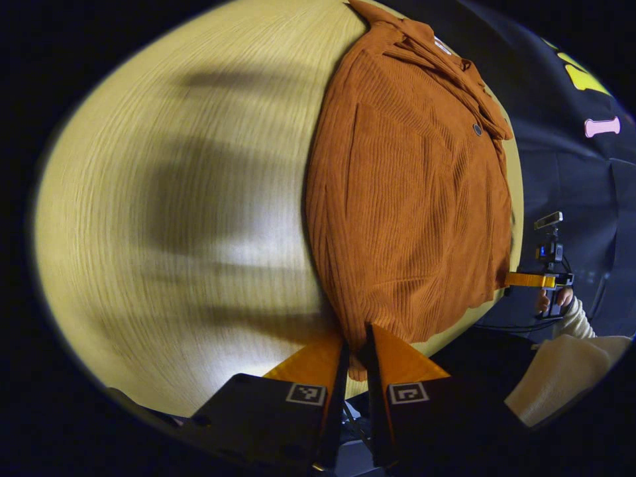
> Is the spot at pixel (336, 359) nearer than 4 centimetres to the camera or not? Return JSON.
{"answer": false}
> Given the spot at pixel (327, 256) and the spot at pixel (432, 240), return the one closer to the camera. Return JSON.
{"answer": "spot at pixel (327, 256)"}
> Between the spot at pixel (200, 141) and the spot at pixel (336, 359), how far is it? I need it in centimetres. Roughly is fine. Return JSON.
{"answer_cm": 14}
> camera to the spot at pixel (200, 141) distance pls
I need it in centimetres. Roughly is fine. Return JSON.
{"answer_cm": 8}
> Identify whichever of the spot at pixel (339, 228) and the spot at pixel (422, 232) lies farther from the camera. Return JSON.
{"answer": "spot at pixel (422, 232)"}
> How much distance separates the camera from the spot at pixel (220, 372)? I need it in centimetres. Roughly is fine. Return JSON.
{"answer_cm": 9}
